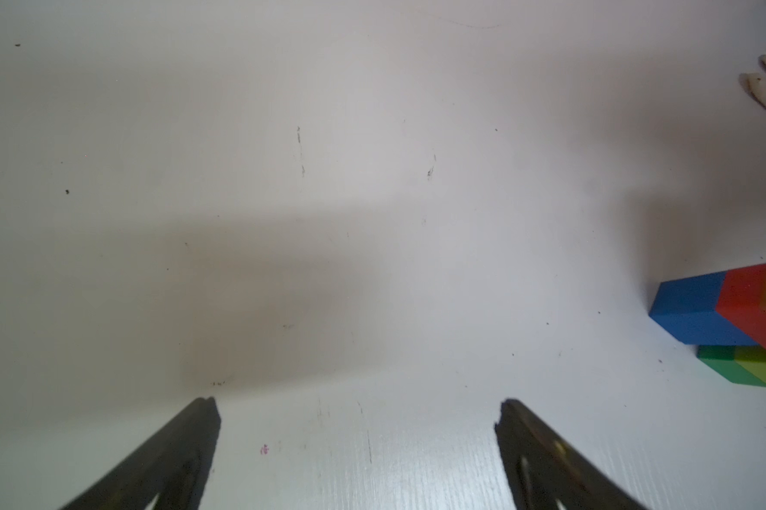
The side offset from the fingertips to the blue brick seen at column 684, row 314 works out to twenty-three centimetres right.
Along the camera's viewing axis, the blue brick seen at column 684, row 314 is twenty centimetres out.
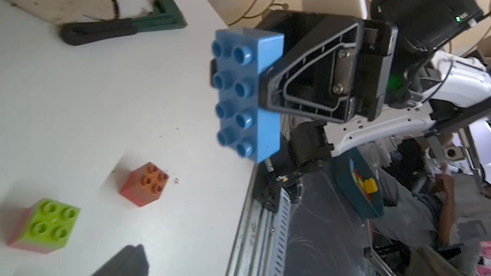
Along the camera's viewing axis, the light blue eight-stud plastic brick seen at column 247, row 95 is fourteen centimetres out.
